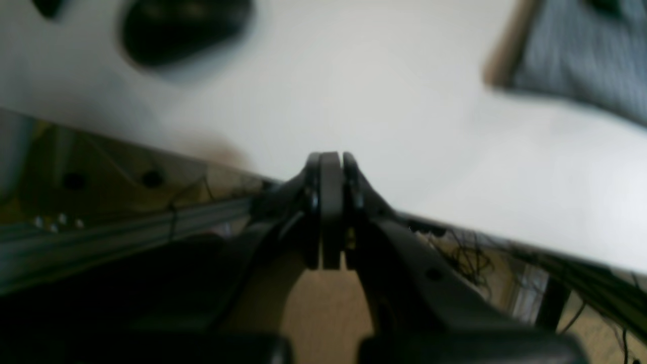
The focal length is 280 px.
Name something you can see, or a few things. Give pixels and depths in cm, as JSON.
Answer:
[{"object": "cloth", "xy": [582, 55], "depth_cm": 17.2}]

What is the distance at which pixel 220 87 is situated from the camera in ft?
0.736

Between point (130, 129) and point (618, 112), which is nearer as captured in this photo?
point (618, 112)

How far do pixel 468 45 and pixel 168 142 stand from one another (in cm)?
24.7

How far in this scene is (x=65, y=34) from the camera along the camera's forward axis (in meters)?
0.254

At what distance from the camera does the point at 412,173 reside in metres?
0.196

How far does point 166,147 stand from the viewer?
0.238 metres

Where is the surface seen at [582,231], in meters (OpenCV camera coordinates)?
(0.164, 0.030, 0.176)

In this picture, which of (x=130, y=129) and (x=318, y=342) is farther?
(x=318, y=342)

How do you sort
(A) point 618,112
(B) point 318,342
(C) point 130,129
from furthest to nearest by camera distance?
(B) point 318,342
(C) point 130,129
(A) point 618,112

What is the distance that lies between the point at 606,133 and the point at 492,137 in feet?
0.224

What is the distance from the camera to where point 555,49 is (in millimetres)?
175

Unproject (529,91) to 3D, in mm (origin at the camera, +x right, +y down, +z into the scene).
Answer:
(132, -62, 179)

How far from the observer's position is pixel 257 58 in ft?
0.711

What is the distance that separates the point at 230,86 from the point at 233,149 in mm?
51

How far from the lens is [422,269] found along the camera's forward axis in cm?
6.4

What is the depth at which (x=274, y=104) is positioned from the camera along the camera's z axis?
216 millimetres

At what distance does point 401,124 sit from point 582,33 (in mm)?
124
